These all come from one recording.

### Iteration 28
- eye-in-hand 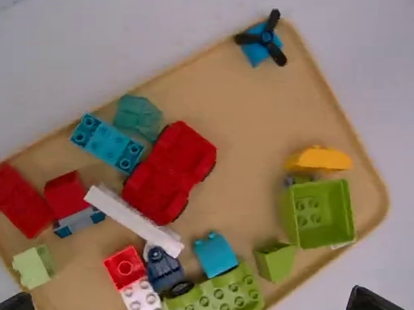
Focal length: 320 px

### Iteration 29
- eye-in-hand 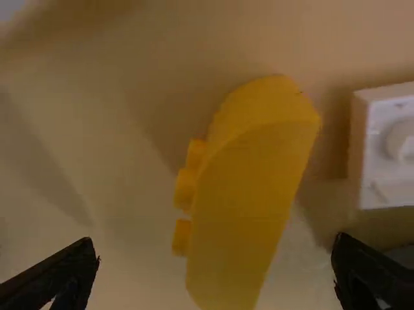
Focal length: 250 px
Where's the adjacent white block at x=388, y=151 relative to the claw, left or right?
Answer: Right.
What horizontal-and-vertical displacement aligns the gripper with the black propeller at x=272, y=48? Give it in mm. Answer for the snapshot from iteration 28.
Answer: 87 millimetres to the right / 62 millimetres up.
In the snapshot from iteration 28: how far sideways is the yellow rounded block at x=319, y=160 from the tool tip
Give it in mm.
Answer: 136 millimetres to the right.
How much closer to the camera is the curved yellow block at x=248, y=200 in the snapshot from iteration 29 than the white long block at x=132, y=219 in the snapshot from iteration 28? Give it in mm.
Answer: 232 millimetres.
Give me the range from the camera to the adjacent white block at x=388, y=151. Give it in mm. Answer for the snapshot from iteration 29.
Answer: 64 millimetres.
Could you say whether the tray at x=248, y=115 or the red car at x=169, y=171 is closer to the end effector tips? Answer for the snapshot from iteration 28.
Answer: The red car.
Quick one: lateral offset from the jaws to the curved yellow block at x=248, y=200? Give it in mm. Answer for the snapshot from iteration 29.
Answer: 7 millimetres to the right.
